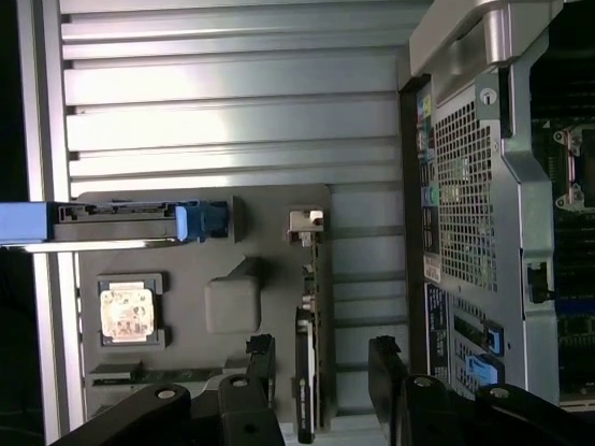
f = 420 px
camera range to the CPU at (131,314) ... 0.349 m
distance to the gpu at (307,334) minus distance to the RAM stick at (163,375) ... -0.060 m
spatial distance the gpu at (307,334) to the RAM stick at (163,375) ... 0.142 m
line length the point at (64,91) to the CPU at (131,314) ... 0.204 m
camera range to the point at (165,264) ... 0.365 m
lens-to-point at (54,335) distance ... 0.372 m
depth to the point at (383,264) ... 0.373 m
